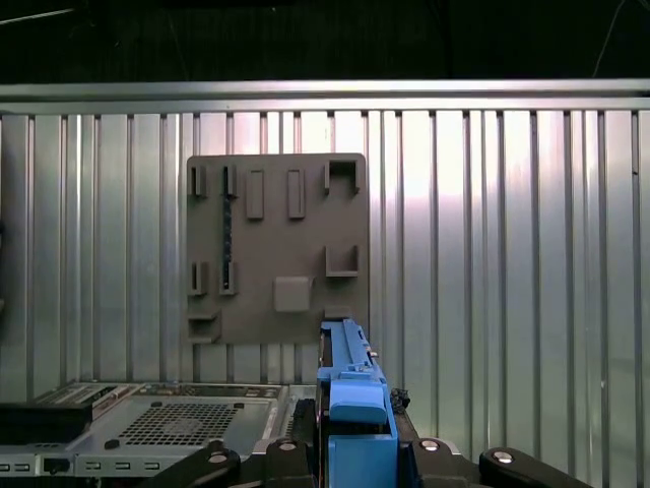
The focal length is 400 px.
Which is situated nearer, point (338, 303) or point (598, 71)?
point (338, 303)

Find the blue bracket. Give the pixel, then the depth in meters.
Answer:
[356, 406], 0.121 meters

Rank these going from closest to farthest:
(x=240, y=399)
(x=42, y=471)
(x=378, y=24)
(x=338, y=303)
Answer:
(x=42, y=471) < (x=240, y=399) < (x=338, y=303) < (x=378, y=24)

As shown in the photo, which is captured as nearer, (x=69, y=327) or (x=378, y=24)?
(x=69, y=327)

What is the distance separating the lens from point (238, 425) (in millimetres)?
348

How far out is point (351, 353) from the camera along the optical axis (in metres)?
0.182

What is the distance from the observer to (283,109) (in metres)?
0.469

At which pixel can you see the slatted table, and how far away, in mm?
[507,254], 467 mm

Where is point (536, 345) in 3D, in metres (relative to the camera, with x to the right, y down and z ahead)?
(0.246, 0.113, 0.465)

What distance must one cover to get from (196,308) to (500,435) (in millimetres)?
380

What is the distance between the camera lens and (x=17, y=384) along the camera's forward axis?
1.525 ft

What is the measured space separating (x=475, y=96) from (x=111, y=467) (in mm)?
510

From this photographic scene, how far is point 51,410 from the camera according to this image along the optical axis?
0.332 metres

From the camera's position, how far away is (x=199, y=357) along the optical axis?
46.6 cm

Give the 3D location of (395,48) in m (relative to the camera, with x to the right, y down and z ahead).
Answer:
(0.222, -0.634, 1.266)

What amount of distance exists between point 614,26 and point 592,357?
4.362ft

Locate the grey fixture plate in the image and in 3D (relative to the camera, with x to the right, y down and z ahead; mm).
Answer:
(276, 250), at (-55, 3, 456)

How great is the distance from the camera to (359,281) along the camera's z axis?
46.1cm

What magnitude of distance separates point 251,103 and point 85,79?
1122 mm

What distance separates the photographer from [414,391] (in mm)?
464
